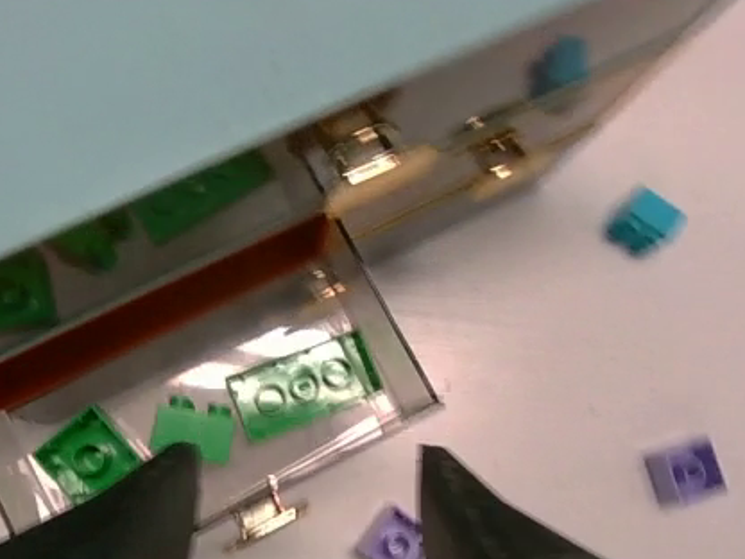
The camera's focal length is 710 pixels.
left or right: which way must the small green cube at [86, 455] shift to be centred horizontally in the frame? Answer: right
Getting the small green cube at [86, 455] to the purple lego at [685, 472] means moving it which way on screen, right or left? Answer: right
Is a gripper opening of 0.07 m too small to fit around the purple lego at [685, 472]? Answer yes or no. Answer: no
